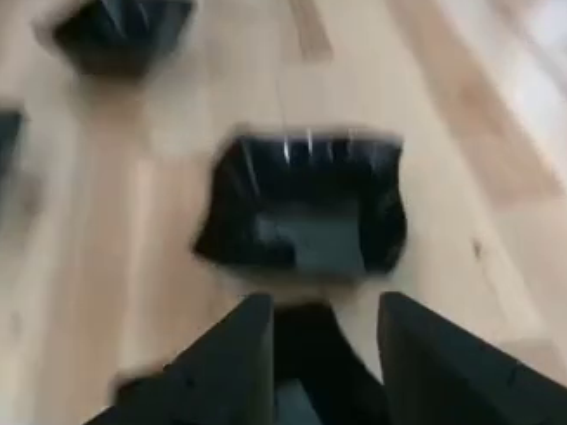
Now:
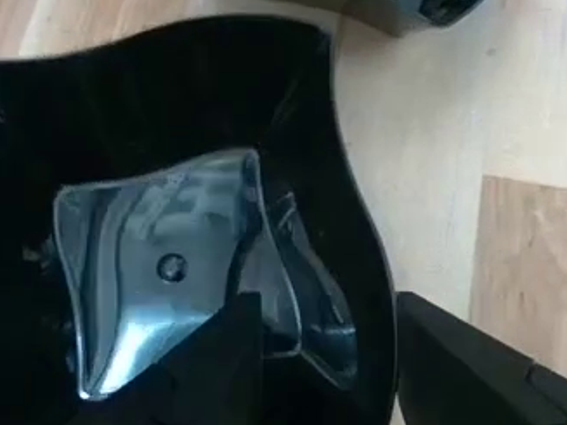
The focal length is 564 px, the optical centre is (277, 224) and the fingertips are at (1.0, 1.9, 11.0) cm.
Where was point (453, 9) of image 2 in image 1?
[386, 262]
